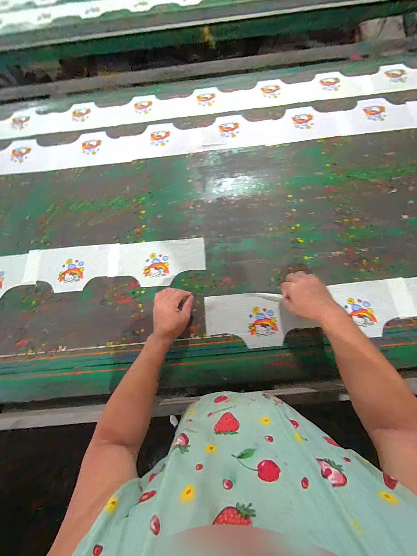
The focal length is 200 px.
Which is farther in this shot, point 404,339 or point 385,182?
point 385,182

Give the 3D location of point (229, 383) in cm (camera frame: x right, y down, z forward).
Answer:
(5.4, 27.2, 52.9)

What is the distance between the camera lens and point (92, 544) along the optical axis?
200 millimetres

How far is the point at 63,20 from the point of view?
3.713ft

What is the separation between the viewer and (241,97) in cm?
82.9

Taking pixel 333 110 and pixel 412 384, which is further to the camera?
pixel 333 110

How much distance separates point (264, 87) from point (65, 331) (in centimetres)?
116.6

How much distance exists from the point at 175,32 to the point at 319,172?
129.9cm

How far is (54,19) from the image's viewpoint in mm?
1120

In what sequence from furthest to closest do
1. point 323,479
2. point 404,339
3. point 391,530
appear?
1. point 404,339
2. point 323,479
3. point 391,530

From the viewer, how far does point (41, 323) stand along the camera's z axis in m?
0.608

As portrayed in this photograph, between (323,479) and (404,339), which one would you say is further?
(404,339)

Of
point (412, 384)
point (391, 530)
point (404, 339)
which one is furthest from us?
point (412, 384)

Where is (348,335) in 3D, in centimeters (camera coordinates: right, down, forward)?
(28.6, 11.7, 41.6)

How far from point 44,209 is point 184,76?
1.341 metres

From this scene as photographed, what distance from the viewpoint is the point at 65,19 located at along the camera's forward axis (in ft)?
3.704

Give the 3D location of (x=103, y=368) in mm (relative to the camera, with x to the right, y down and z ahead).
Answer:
(-288, 249, 559)

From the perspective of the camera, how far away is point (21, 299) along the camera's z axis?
62.8 cm

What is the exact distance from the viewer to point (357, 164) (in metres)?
0.708

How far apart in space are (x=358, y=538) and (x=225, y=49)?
1872 mm

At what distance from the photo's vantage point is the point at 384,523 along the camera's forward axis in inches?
7.84

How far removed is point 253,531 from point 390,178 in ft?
3.122

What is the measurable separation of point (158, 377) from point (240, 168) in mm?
711
